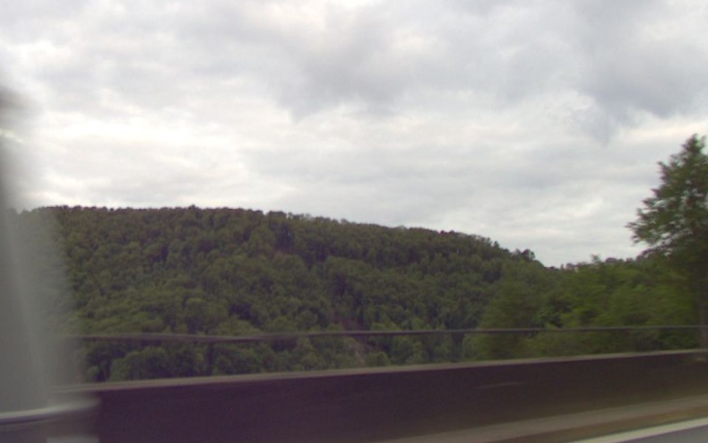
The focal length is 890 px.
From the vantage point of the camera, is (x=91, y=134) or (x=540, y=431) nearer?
(x=91, y=134)

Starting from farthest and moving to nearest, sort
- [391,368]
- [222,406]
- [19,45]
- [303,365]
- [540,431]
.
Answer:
1. [540,431]
2. [391,368]
3. [303,365]
4. [222,406]
5. [19,45]

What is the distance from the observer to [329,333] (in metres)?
9.00

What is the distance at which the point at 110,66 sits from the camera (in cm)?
254

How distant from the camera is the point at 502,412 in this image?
1087 cm

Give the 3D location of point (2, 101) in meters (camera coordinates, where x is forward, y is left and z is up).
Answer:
(2.26, 0.93, 0.31)

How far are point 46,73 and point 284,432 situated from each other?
6113mm

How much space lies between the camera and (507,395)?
431 inches

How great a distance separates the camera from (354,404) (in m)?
8.87

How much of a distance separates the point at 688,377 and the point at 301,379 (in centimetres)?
866

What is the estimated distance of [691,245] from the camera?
85.6 metres

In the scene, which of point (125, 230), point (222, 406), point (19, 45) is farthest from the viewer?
point (222, 406)

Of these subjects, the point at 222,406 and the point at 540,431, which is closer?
the point at 222,406

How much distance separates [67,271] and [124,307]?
8.6 inches

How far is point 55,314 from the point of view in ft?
7.64

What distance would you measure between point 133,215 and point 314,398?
239 inches

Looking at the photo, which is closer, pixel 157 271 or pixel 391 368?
pixel 157 271

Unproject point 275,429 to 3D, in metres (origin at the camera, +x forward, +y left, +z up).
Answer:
(7.99, 0.72, -1.82)

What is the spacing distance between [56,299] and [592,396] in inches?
439

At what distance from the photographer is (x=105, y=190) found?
2.46 metres

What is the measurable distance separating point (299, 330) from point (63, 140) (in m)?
6.30

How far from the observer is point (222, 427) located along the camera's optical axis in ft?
24.6

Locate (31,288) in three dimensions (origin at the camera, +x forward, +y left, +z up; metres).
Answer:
(2.28, 0.86, -0.17)
